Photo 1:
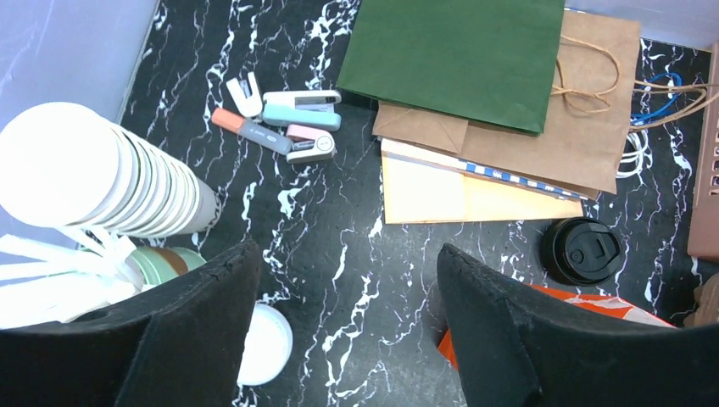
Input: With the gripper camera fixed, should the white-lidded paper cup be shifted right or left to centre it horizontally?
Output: right
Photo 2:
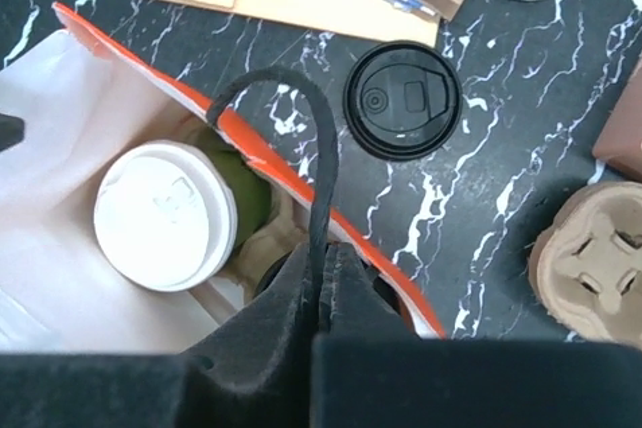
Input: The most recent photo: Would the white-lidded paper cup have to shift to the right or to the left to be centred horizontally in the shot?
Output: right
